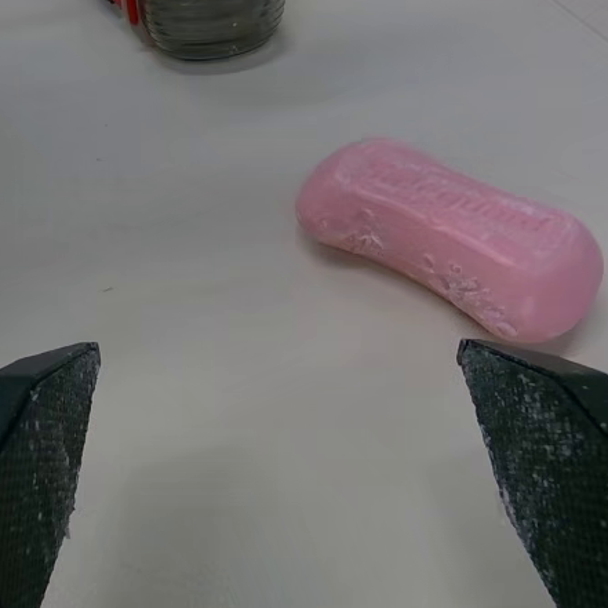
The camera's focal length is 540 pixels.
The pink soap bar — how wide is it in reality?
From the image, the width of the pink soap bar is estimated at 0.034 meters.
How long is the pink soap bar, as best you can tell?
Measured end to end, the pink soap bar is approximately 0.085 meters.
i need the depth for the pink soap bar
The pink soap bar lies at roughly 0.138 meters from the camera.
